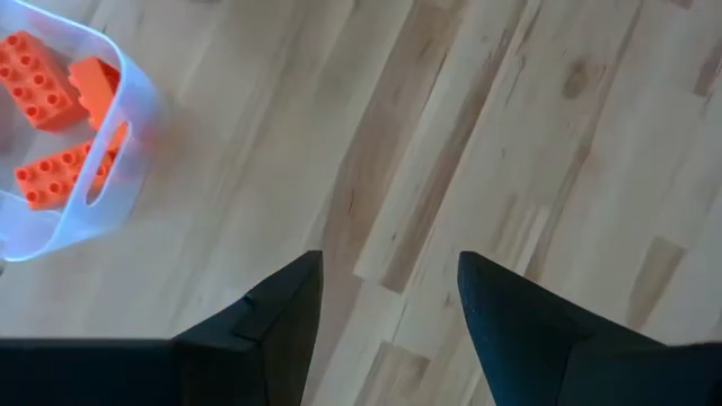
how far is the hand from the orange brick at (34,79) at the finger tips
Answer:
approx 295mm
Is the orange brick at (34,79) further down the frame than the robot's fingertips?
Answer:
no
